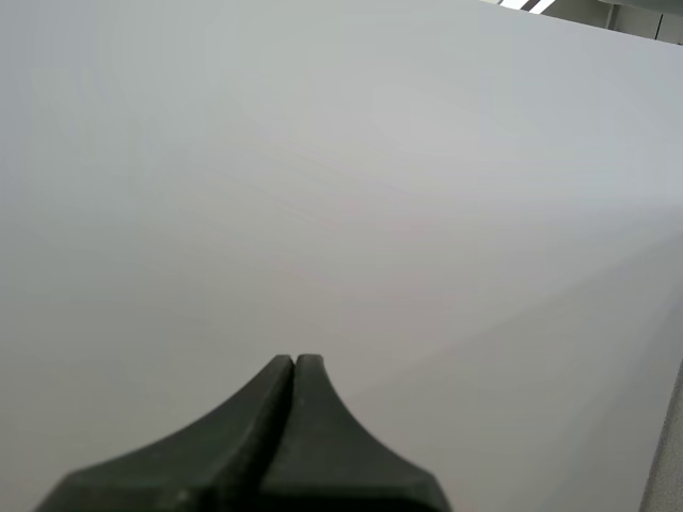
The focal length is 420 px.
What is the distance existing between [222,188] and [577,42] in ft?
1.26

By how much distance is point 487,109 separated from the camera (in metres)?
0.41

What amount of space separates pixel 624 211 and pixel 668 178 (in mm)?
57

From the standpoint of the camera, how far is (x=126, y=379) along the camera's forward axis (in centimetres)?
43.0

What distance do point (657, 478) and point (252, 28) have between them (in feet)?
2.13

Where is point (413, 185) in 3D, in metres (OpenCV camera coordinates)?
(0.070, -0.076, 0.418)

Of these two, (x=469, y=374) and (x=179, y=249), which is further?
(x=469, y=374)

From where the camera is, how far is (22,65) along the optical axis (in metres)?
0.38

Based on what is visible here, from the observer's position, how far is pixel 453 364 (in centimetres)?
44.3

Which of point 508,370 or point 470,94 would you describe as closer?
point 470,94

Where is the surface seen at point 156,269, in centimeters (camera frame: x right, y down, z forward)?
(-18.9, 0.9, 41.5)

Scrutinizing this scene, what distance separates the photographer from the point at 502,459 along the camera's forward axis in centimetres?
46.0

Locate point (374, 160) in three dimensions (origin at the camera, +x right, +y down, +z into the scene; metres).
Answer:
(0.030, -0.099, 0.413)

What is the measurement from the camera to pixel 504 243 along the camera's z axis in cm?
42.9

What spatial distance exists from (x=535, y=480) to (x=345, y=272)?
32.4 cm

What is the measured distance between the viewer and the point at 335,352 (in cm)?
43.5

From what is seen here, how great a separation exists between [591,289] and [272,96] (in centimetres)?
38.7

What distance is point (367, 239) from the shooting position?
1.384 feet

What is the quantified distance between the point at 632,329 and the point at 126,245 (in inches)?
21.27

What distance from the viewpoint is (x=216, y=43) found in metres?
0.39

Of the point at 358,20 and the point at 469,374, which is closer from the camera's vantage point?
the point at 358,20
